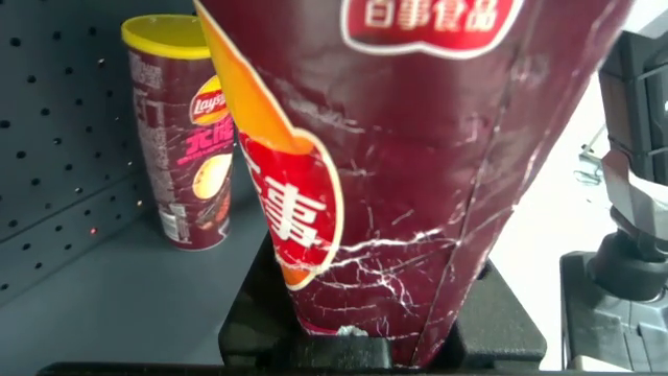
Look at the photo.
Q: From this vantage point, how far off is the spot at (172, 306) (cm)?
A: 29.3
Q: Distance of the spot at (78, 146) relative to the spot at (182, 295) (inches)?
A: 6.1
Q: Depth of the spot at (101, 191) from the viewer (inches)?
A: 12.7
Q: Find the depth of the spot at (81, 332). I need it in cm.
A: 26.4
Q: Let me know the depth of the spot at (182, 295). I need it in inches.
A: 12.0
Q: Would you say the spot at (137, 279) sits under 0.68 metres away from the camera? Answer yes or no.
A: yes
